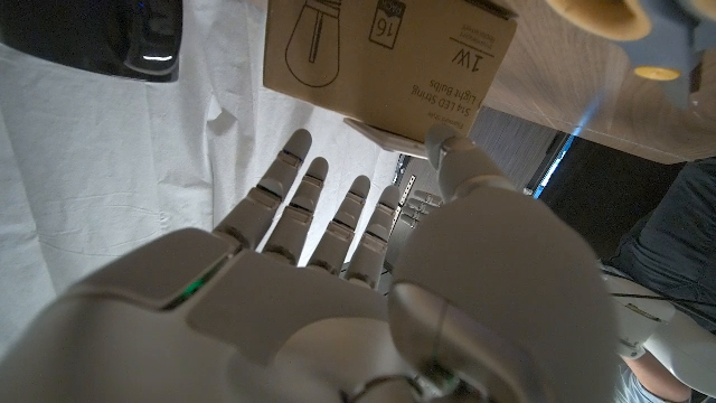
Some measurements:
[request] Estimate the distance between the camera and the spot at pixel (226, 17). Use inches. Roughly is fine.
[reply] 21
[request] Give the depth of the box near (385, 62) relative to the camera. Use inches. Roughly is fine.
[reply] 6
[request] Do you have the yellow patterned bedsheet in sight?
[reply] no
